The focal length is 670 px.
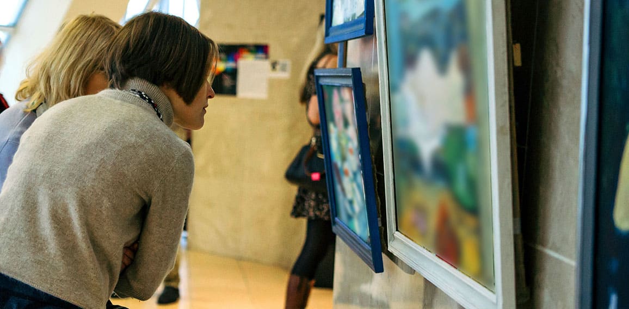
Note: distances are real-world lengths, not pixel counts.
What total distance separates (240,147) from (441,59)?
4.92 meters

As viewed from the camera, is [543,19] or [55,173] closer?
[543,19]

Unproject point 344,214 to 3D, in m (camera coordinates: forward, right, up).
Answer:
(2.43, 0.11, -0.22)

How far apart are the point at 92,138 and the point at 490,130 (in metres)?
1.00

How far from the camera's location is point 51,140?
1686mm

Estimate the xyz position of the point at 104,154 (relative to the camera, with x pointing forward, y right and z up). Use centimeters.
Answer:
(166, -52, 0)

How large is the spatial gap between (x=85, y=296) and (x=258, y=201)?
177 inches

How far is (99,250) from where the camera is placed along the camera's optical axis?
171cm

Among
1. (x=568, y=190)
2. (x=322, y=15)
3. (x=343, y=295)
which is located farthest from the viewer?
(x=322, y=15)

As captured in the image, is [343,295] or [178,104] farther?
[343,295]

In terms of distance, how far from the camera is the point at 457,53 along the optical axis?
1.31 metres

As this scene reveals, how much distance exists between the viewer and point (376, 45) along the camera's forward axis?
7.14 feet

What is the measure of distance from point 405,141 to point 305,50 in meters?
4.36

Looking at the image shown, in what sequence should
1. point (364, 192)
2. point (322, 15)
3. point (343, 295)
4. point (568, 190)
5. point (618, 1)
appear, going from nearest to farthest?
1. point (618, 1)
2. point (568, 190)
3. point (364, 192)
4. point (343, 295)
5. point (322, 15)

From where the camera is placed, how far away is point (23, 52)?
884cm

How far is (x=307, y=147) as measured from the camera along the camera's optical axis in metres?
3.96

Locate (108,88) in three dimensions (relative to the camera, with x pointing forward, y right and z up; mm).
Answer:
(1938, -597, 192)

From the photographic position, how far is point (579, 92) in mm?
1083

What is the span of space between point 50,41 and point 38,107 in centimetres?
28

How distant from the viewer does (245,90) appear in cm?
619

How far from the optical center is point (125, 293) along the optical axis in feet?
6.31

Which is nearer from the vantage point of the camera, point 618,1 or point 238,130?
point 618,1

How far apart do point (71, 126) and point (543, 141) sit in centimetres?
115
